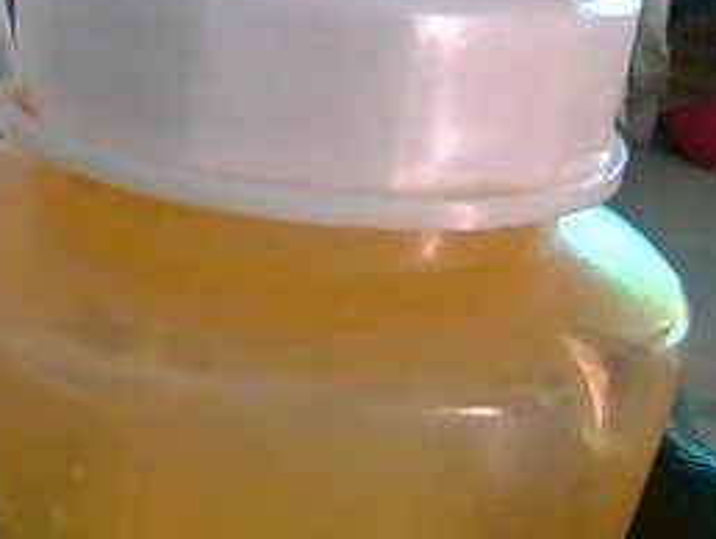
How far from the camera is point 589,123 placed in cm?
6.4

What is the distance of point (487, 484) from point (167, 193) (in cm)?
2.2

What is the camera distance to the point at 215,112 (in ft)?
0.19

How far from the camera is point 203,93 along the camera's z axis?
0.06 m

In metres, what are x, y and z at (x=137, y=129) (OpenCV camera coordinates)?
(-0.012, -0.007, 0.059)

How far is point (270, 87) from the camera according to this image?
0.186 ft

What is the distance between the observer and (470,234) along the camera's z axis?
0.204 ft

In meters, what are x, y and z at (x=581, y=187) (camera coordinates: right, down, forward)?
(0.012, -0.004, 0.065)

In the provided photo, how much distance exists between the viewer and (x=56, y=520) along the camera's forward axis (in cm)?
5.8

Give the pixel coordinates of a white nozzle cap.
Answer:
[317,73]

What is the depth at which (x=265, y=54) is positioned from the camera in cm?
5.6

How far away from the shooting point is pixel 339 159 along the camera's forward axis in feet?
0.19
